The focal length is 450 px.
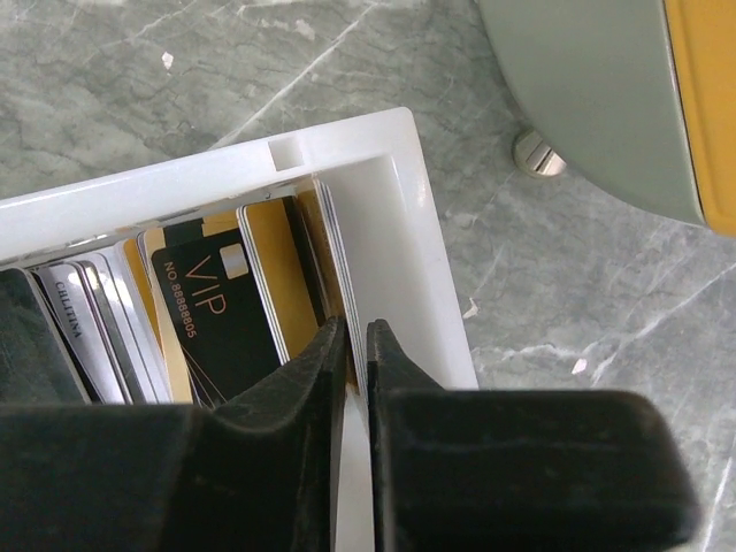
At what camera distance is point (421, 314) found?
0.415ft

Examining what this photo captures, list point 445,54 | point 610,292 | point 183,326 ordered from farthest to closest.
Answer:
point 610,292
point 445,54
point 183,326

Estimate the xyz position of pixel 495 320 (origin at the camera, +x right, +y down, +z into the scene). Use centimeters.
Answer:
(5.8, 2.3, 22.3)

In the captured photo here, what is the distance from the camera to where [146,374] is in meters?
0.160

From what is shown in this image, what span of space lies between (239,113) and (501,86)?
0.123 m

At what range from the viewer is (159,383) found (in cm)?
16.1

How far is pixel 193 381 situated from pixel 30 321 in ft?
0.208

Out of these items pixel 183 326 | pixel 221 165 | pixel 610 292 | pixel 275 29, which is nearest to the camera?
pixel 221 165

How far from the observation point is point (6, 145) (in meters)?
0.149

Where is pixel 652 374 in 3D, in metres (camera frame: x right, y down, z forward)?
(0.164, 0.060, 0.266)

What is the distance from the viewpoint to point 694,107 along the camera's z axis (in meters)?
0.122

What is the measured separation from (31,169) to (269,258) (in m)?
0.086

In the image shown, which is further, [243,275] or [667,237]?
[667,237]

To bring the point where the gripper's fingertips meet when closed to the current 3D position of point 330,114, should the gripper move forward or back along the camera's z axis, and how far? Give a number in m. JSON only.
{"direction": "forward", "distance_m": 0.037}

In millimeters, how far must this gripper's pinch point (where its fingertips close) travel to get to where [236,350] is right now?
46

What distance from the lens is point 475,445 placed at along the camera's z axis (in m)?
0.032

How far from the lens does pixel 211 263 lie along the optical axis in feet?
0.493

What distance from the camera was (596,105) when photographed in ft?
0.492

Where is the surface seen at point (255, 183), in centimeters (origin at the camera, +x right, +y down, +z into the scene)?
(-2.8, -2.1, 10.7)

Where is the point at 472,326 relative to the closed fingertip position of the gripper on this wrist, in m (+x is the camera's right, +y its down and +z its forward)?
(0.049, 0.009, 0.069)

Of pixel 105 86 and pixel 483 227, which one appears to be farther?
pixel 483 227

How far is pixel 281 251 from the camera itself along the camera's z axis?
0.159m

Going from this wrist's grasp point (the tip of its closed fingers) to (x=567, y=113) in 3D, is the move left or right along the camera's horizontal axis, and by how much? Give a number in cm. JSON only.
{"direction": "right", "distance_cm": 7.2}

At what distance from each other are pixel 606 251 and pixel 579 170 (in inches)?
3.76

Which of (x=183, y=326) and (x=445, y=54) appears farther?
(x=445, y=54)

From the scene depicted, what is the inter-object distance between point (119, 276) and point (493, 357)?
16.8 cm

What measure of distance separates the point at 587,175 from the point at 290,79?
0.394 feet
